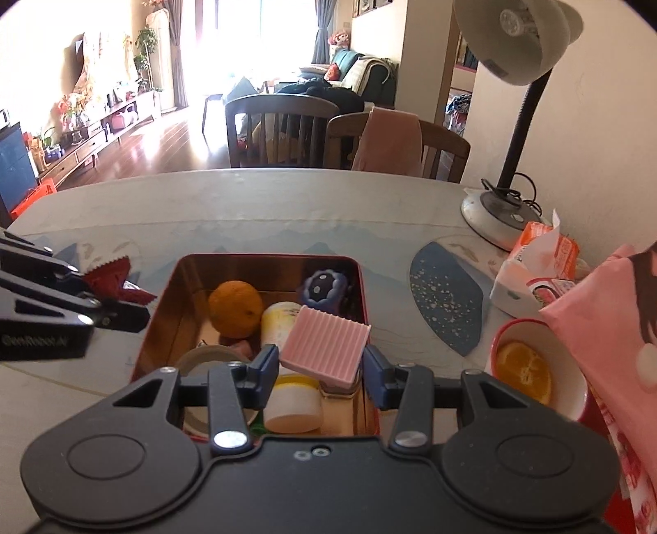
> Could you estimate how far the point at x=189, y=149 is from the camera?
2.685 metres or so.
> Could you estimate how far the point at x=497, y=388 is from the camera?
0.075 metres or so.
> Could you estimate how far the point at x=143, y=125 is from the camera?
3.339 metres or so.
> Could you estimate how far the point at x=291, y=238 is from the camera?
0.410 metres or so.
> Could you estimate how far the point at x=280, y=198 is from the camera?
0.485 metres or so.
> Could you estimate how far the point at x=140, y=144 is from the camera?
2.886 metres or so.
